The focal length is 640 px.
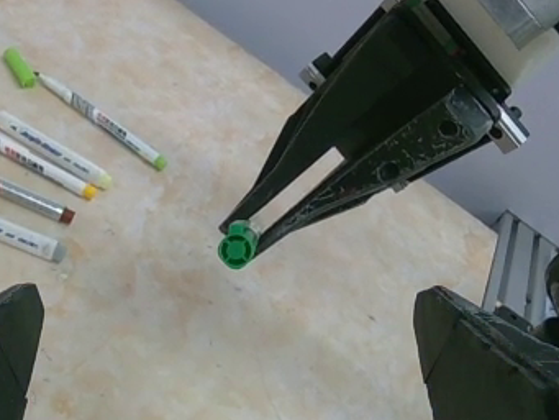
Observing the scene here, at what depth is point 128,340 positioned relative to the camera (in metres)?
0.373

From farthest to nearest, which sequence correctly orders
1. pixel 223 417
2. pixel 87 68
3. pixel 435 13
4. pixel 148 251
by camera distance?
pixel 87 68 > pixel 148 251 > pixel 223 417 > pixel 435 13

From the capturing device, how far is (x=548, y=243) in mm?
787

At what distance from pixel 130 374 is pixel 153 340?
0.031 m

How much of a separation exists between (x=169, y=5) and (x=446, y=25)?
1.850 ft

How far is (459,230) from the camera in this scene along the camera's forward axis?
2.302 feet

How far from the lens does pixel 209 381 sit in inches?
15.02

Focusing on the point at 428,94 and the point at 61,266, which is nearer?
the point at 428,94

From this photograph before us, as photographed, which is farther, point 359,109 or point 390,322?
point 390,322

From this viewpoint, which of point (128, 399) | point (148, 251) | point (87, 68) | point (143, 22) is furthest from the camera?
point (143, 22)

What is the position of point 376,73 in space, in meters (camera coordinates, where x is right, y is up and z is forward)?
(0.038, 0.055, 0.261)

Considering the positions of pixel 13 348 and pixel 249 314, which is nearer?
pixel 13 348

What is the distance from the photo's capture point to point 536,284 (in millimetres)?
693

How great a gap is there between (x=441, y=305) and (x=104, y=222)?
338 millimetres

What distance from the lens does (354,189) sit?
0.928 ft

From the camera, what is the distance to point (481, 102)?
0.254 meters

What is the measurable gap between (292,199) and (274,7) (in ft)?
1.055

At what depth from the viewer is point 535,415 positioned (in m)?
0.093

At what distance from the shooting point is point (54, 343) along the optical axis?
34.5 cm

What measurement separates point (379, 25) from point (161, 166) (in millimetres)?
290

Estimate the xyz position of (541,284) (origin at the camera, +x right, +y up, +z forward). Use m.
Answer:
(0.275, -0.079, 0.698)

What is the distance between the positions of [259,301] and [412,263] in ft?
0.650

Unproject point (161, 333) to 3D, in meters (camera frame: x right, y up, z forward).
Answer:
(-0.073, -0.076, 0.390)
